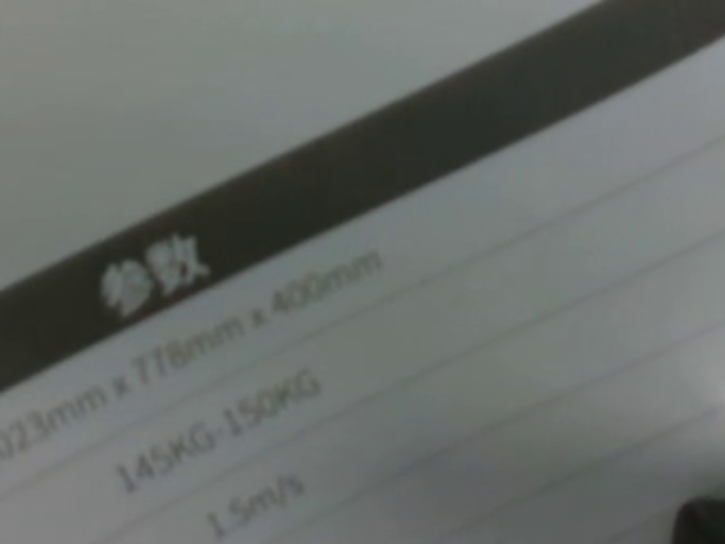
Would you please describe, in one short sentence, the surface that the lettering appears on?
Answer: The lettering is on a flat, pale grey surface with a dark band across it.
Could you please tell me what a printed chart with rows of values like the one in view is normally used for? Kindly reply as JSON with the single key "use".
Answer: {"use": "listing a product's technical specifications"}
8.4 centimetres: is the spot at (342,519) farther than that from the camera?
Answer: yes
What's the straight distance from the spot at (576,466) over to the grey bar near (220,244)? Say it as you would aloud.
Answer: four centimetres
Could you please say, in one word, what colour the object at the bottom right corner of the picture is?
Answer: Black
